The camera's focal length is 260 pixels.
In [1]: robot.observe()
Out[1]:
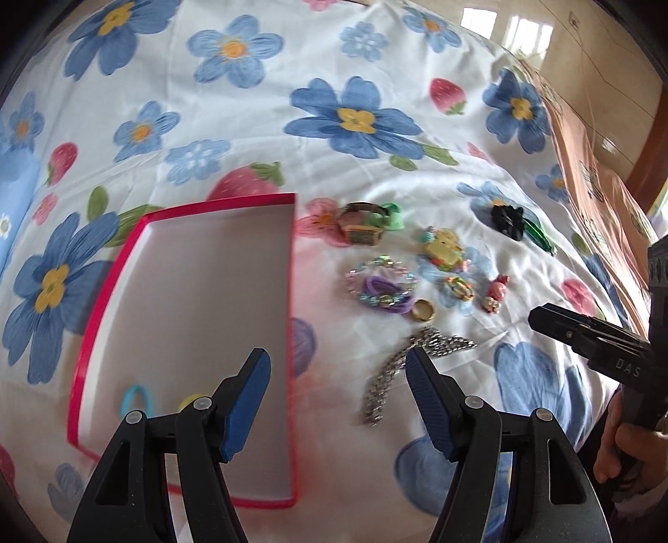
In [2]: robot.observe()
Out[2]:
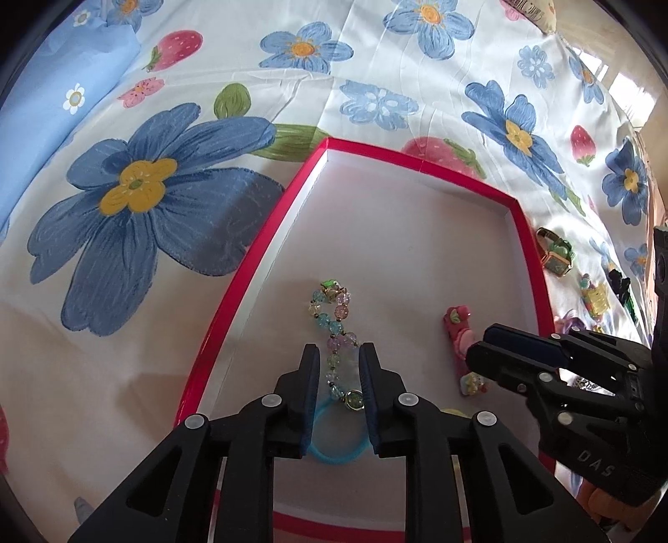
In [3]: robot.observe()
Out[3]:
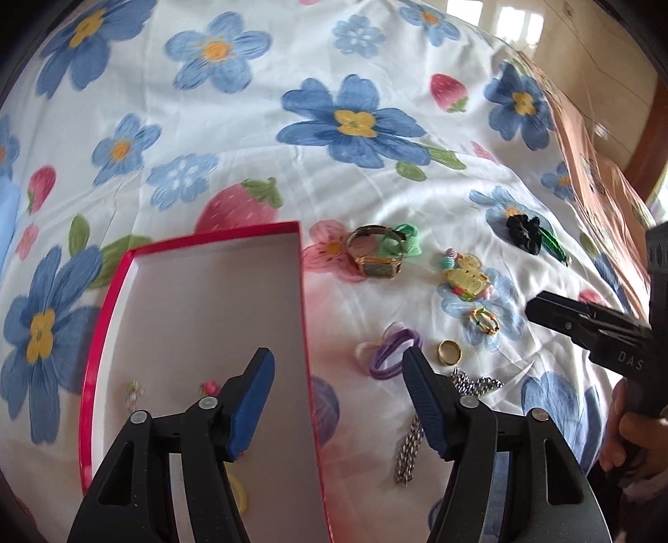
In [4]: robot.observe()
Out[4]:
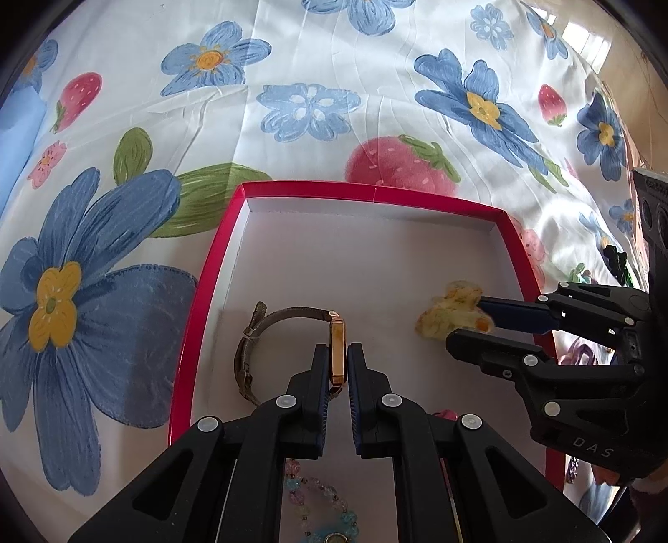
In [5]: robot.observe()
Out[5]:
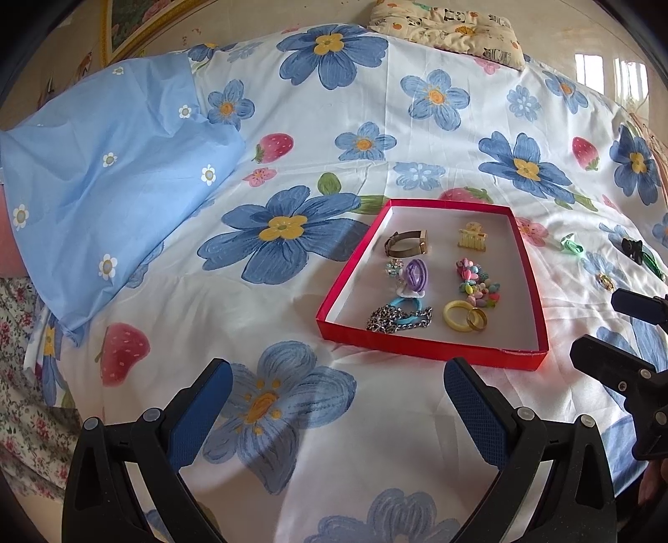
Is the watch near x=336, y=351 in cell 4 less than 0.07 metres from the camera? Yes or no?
No
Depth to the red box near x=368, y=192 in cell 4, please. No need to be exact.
Around 0.17 metres
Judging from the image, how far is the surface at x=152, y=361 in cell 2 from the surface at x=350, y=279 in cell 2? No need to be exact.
Around 0.14 metres
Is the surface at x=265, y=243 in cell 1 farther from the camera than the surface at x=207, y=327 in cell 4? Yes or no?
Yes
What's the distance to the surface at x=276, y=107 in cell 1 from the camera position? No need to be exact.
Around 0.40 metres
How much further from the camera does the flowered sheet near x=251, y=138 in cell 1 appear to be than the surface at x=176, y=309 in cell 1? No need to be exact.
Around 0.16 metres
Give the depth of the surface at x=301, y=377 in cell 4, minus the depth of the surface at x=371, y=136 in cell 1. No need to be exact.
-0.33 metres
